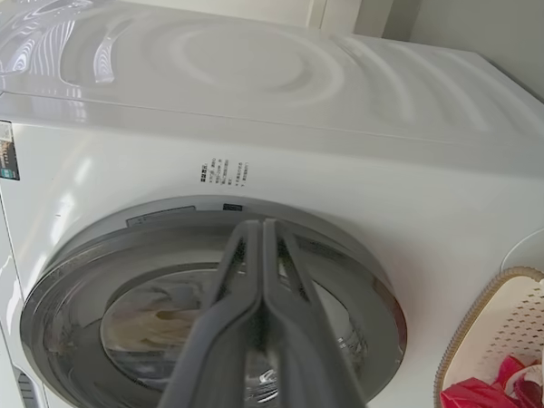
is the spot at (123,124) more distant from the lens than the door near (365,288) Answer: no
